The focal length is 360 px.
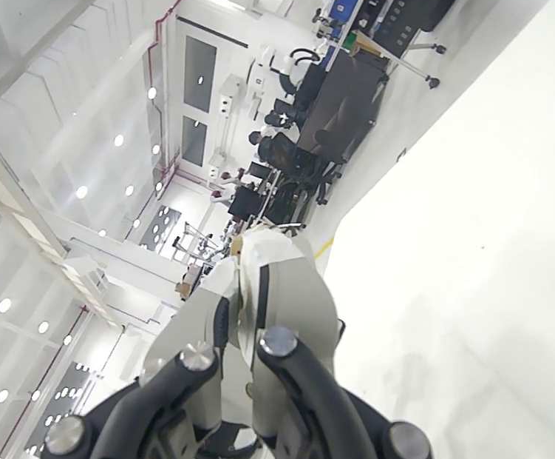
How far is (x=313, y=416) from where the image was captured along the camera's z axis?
0.264ft

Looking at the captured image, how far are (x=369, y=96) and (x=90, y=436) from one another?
4285mm

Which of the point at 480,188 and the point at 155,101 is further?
the point at 155,101

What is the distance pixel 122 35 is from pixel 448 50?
4260 mm

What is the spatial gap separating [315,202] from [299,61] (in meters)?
1.75

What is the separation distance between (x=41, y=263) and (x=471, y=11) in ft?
20.66

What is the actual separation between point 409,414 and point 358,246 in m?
0.34

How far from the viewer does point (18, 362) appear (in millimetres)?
5331

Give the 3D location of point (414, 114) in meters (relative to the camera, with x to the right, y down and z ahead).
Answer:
(1.052, -0.904, 3.015)

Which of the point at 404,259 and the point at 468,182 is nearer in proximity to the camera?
the point at 468,182

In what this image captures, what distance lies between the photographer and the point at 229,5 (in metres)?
5.88

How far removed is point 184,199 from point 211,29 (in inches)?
126.98

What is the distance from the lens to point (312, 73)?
4471 millimetres

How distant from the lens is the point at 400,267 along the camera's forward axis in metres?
0.46

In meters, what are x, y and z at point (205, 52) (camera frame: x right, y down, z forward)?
(-1.276, -3.161, 6.313)

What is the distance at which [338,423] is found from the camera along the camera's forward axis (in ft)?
0.25

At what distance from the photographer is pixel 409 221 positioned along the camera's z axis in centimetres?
49.9

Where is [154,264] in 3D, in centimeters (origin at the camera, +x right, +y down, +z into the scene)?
(-177.4, 47.3, 496.8)

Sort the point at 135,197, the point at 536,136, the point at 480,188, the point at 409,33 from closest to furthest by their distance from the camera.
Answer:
the point at 536,136 < the point at 480,188 < the point at 409,33 < the point at 135,197

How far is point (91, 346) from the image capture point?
656.9cm

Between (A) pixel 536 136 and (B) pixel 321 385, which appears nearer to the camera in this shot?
(B) pixel 321 385

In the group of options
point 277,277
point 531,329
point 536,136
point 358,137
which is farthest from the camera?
point 358,137

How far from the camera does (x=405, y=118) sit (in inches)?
124.47
